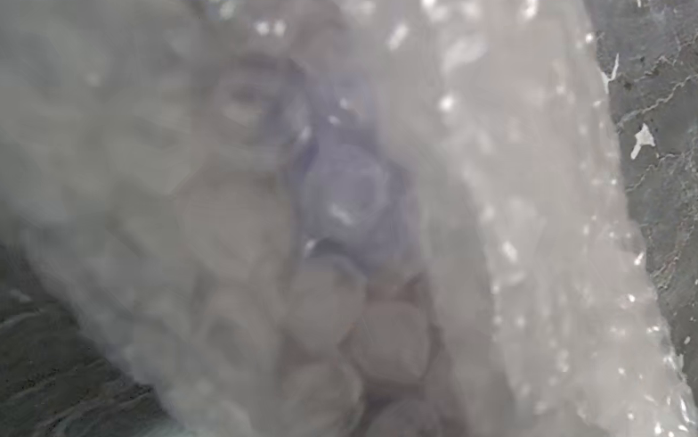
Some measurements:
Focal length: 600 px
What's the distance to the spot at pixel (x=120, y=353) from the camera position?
roughly 11.8 cm
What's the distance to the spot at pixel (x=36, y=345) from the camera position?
roughly 11.3 cm
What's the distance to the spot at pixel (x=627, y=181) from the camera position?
roughly 16.0 cm
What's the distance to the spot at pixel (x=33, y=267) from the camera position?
roughly 11.3 cm
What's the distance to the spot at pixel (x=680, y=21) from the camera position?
roughly 16.4 cm
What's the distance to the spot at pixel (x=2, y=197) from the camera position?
roughly 11.0 cm
